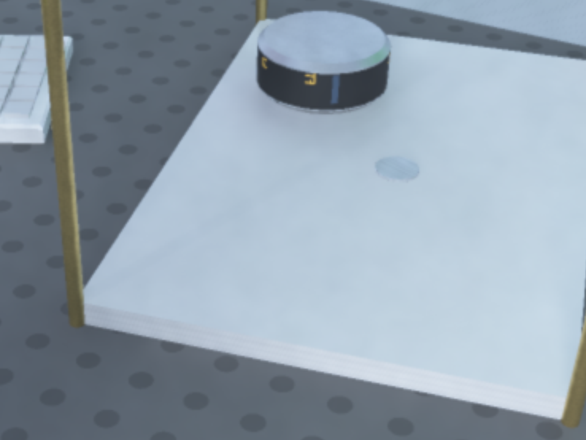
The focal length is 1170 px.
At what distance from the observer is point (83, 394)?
0.537m

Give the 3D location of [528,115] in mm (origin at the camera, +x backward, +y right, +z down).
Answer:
(-749, 147, -65)

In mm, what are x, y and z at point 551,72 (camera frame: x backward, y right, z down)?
(-800, 172, -98)

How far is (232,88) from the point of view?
0.766 meters

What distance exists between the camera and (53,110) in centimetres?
51.0

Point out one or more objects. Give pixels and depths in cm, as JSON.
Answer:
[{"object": "can", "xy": [323, 62], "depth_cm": 72.2}, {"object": "coin", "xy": [396, 169], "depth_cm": 68.5}]

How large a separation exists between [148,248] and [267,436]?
0.139 metres

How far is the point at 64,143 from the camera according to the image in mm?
519

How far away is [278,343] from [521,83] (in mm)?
315

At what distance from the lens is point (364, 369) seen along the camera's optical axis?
55.1cm

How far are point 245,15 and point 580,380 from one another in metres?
0.466

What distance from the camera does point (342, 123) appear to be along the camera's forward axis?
28.83 inches

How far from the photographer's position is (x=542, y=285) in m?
0.601

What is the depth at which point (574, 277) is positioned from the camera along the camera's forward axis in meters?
0.608
